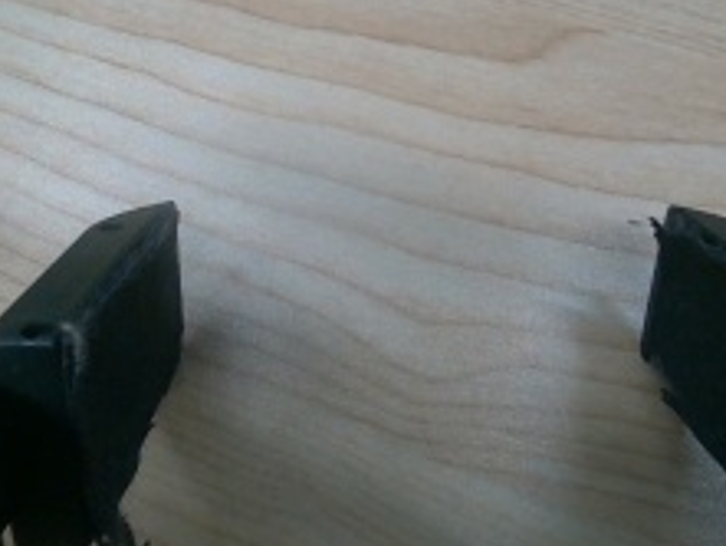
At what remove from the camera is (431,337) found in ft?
0.354

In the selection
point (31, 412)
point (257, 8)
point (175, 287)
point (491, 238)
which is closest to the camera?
point (31, 412)

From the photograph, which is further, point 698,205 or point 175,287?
point 698,205

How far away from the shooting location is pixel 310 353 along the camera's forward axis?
106mm

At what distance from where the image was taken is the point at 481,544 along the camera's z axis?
0.096 metres

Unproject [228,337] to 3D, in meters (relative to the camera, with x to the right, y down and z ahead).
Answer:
(-0.020, 0.009, 0.107)

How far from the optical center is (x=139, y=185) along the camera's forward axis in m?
0.118

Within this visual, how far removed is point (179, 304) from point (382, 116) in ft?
0.163

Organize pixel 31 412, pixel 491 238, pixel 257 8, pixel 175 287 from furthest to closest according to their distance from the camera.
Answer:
pixel 257 8 → pixel 491 238 → pixel 175 287 → pixel 31 412

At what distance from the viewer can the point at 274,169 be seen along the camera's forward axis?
0.394ft

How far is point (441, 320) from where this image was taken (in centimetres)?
10.9

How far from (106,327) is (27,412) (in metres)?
0.010

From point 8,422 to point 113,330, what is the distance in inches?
0.49

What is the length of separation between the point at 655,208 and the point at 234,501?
8.0cm

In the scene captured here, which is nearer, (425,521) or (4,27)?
(425,521)

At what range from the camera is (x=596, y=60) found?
0.131 m

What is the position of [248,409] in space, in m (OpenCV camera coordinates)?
(-0.016, 0.019, 0.102)

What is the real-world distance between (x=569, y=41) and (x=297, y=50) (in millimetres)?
52

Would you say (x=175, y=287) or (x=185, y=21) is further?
(x=185, y=21)

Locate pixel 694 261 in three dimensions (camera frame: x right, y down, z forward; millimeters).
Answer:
(38, -1, 83)

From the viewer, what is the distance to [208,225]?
0.378 feet

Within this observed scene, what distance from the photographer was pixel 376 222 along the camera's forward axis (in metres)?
0.116

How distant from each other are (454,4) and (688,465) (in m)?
0.091
